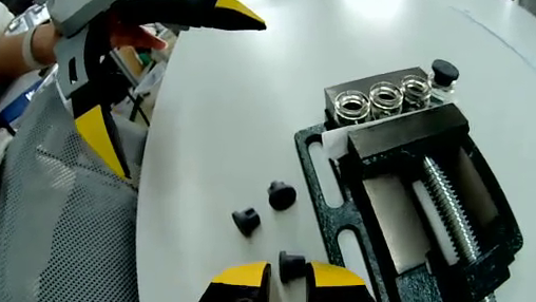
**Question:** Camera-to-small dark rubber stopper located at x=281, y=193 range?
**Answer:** About 14.4 cm.

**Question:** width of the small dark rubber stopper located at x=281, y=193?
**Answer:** About 1.8 cm.

